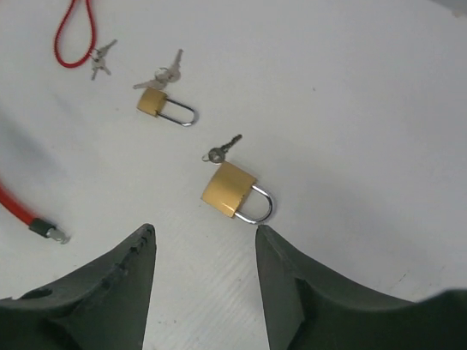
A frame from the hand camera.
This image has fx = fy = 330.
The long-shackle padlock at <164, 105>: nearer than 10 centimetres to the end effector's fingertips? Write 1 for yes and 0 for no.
0
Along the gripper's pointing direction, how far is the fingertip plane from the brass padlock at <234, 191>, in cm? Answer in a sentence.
Measured along the approach axis, the fingertips are short of the brass padlock at <234, 191> by 13.4 centimetres.
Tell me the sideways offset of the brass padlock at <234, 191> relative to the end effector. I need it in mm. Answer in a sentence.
The sideways correction needed to align the end effector with the brass padlock at <234, 191> is 26 millimetres right.
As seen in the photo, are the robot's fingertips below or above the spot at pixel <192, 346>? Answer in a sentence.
In the photo, the robot's fingertips are above the spot at pixel <192, 346>.
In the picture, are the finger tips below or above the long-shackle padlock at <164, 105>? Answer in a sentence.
The finger tips appear below the long-shackle padlock at <164, 105> in the picture.
